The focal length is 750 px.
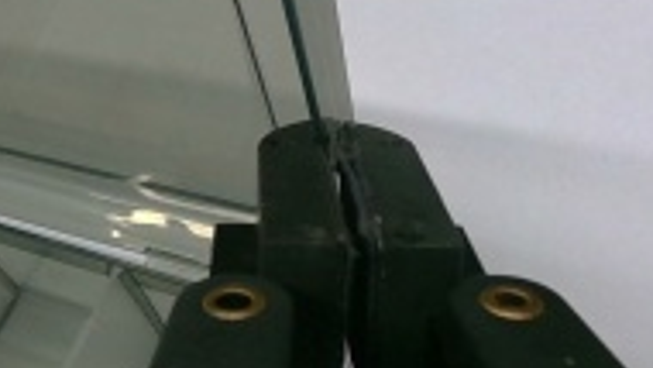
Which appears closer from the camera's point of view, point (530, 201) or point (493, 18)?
point (530, 201)

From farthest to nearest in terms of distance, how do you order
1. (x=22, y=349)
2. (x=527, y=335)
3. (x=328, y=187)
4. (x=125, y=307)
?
(x=22, y=349) > (x=125, y=307) > (x=328, y=187) > (x=527, y=335)

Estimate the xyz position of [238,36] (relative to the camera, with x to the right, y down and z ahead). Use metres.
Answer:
(-0.014, -0.023, 0.114)

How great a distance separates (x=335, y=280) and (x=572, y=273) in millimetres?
126

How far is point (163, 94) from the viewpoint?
158mm

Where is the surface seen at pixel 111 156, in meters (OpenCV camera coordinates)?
(-0.055, -0.007, 0.188)

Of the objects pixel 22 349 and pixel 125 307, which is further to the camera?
pixel 22 349

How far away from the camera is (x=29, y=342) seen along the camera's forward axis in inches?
7.65

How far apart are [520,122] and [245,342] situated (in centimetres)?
16.7

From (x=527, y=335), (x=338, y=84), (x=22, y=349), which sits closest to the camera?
(x=527, y=335)

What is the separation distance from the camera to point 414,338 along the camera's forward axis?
80 mm

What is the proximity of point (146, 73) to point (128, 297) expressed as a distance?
4.9cm

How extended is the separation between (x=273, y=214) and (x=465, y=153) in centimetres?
13.7

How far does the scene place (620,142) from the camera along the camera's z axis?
0.211 metres

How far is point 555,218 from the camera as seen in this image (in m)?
0.200

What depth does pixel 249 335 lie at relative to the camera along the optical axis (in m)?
0.067

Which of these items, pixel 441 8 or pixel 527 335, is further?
pixel 441 8

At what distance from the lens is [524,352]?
6.7 cm

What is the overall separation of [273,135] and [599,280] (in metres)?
0.111

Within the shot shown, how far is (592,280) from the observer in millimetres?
189

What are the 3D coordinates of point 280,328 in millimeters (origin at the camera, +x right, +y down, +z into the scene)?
(-4, 13, 68)

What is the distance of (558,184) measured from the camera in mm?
205

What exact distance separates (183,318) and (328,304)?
0.058ft
